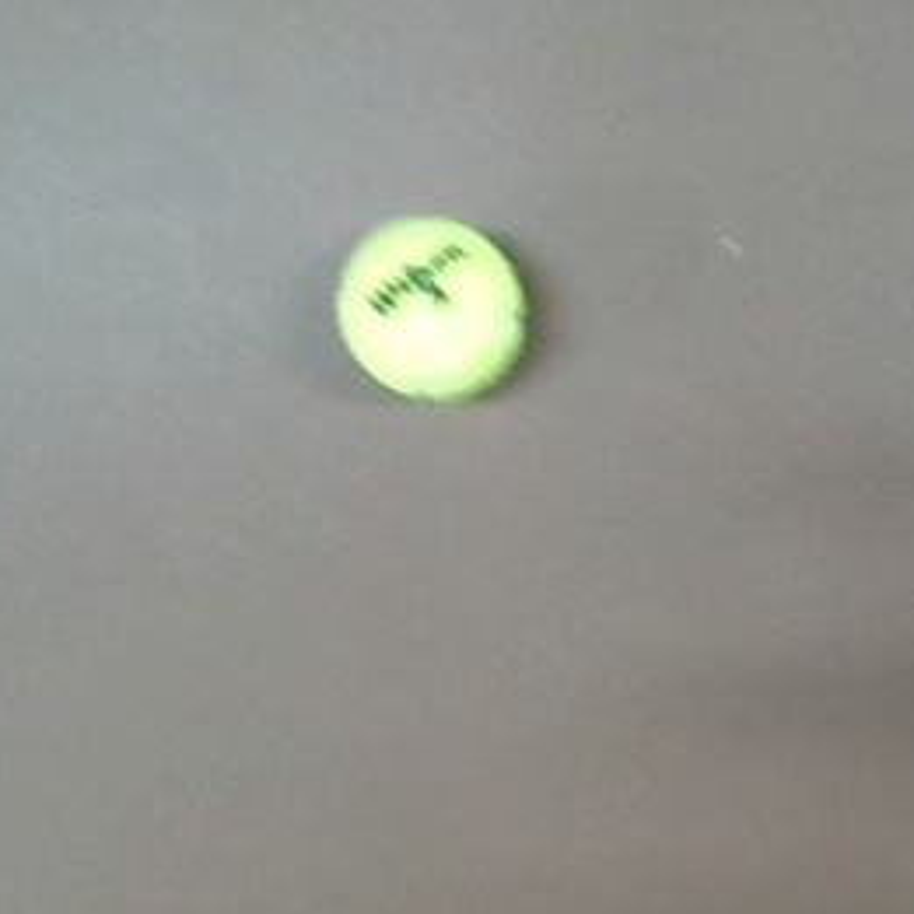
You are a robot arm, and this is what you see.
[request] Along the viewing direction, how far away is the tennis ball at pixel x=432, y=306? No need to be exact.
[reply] About 0.50m.
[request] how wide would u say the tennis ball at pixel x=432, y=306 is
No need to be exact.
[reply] About 0.07m.
